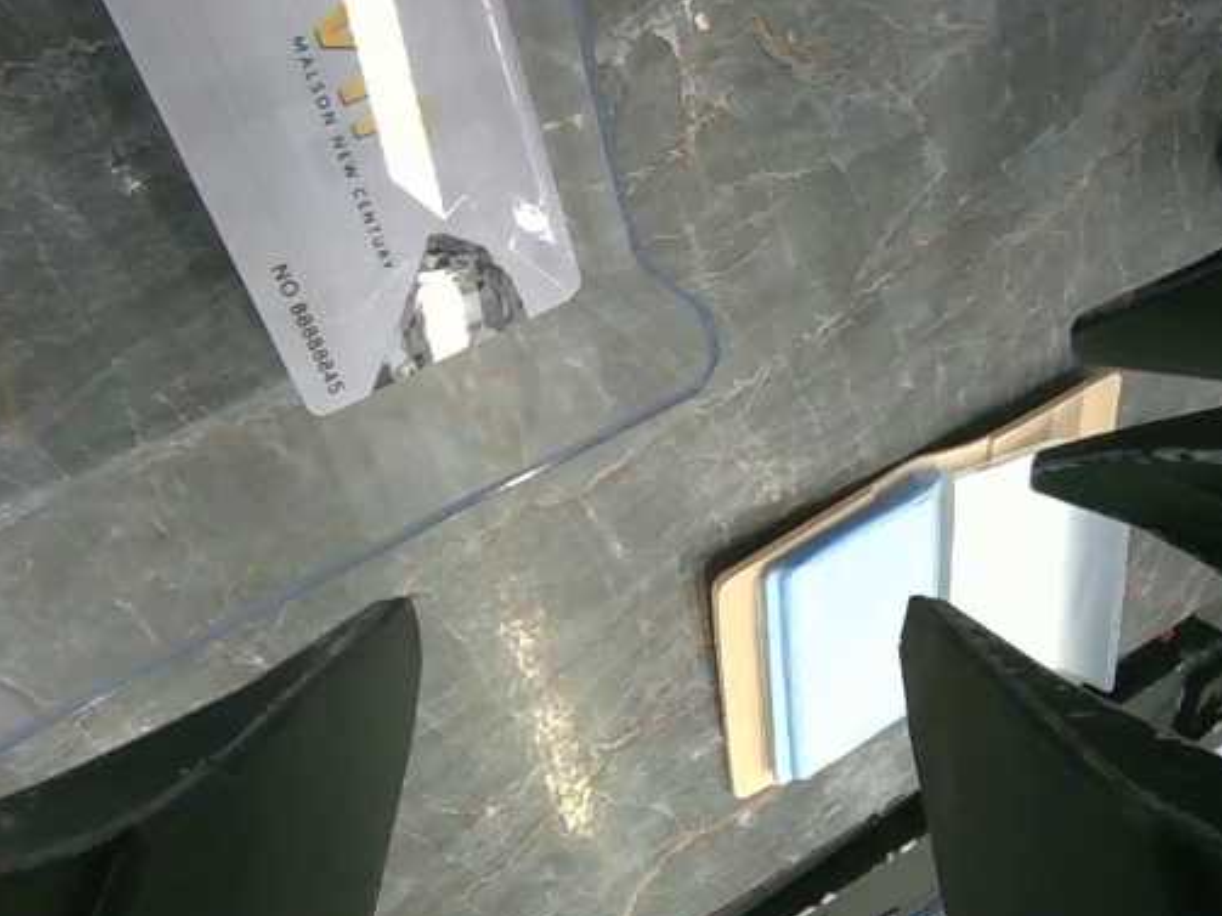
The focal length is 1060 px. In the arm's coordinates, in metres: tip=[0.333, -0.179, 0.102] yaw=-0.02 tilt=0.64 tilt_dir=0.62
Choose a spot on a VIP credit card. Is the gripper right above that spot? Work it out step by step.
VIP credit card: at (309, 10)
Spot straight below the gripper: (431, 384)
Offset right in the picture ≈ -0.020 m
Offset up in the picture ≈ 0.075 m
Picture right, in the arm's axes = (cos(yaw), sin(yaw)) = (cos(-0.02), sin(-0.02)) = (1.000, -0.020)
Picture up, in the arm's axes = (-sin(yaw), cos(yaw)) = (0.020, 1.000)
Move = offset right × picture right + offset up × picture up = -0.020 × (1.000, -0.020) + 0.075 × (0.020, 1.000) = (-0.018, 0.075) m
Target = tip + move = (0.333, -0.179) + (-0.018, 0.075) = (0.315, -0.104) m
Length of the move = √((-0.018)² + 0.075²) = 0.077 m
Lined up (within 0.02 m)? 0.077 ≥ 0.02, so no
